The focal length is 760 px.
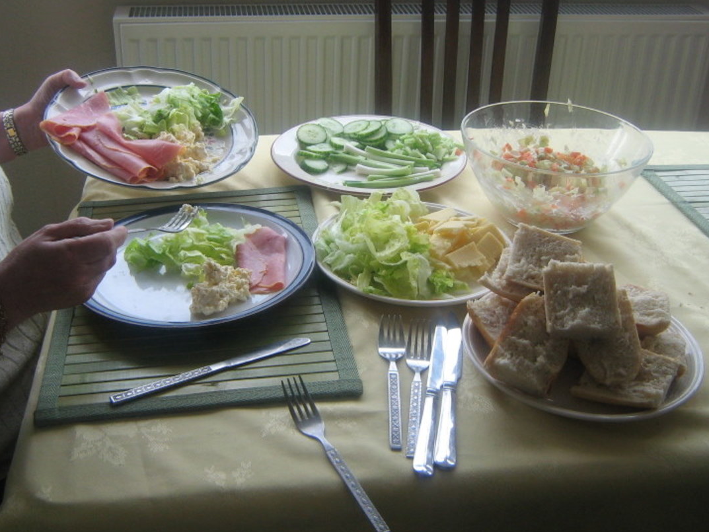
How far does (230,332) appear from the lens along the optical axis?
1121 millimetres

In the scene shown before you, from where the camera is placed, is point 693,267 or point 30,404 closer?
point 30,404

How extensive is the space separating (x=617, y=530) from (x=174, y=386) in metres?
0.59

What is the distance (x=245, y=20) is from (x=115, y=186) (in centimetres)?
121

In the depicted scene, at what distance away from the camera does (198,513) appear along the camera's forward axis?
2.77ft

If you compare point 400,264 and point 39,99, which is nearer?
point 400,264

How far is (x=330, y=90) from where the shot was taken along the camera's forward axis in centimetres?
283

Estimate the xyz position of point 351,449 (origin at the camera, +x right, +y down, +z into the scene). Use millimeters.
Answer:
(-4, 222, 912)

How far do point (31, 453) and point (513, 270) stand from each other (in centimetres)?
66

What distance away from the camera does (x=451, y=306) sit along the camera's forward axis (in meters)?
1.20

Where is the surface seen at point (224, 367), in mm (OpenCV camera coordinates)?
(-177, 138, 1035)

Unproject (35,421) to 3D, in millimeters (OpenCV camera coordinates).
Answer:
(-393, 191, 934)

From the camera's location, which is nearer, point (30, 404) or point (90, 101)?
point (30, 404)

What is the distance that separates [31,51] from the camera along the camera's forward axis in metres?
2.67

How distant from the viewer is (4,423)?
3.77 ft

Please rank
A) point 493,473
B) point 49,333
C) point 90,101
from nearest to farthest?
1. point 493,473
2. point 49,333
3. point 90,101

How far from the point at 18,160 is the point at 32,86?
28 cm

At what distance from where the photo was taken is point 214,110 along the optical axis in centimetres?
171

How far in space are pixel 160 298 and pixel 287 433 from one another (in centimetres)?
37

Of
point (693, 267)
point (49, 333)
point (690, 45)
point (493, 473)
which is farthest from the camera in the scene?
point (690, 45)

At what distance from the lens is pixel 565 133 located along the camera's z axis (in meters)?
1.68

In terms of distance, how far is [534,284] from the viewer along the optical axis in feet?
3.40

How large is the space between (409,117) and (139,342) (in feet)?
6.61
